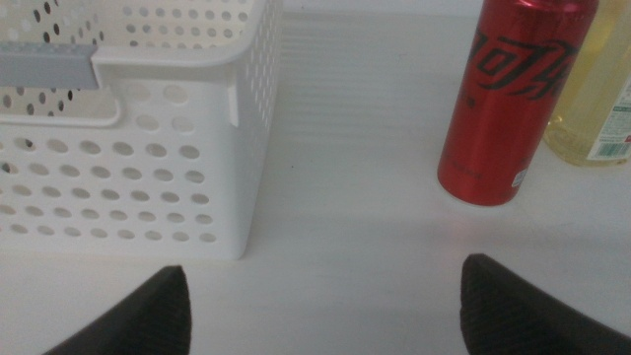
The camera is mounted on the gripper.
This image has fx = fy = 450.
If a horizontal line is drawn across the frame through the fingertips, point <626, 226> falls above it.
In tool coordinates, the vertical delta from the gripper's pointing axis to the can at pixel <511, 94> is 3 cm up.
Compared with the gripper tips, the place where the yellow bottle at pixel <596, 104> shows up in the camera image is higher.
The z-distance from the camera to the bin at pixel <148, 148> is 21 cm.
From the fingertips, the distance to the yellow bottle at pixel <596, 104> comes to 29 cm.
